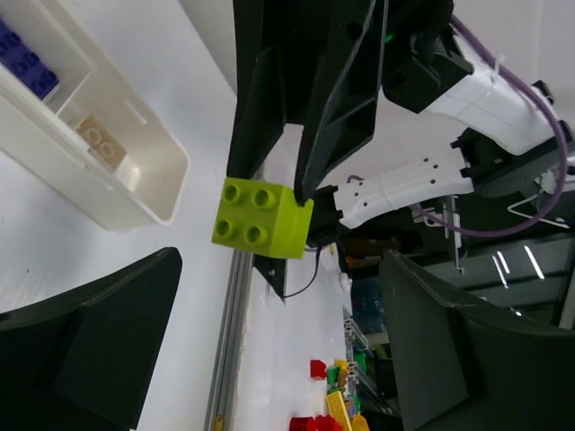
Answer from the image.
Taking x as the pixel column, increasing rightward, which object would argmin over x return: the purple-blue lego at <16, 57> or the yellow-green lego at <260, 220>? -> The purple-blue lego
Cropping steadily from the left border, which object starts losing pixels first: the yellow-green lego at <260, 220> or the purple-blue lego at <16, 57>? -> The purple-blue lego
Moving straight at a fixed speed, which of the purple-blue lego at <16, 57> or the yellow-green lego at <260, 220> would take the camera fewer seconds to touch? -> The yellow-green lego
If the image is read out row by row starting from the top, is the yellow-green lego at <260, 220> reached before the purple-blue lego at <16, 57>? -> No
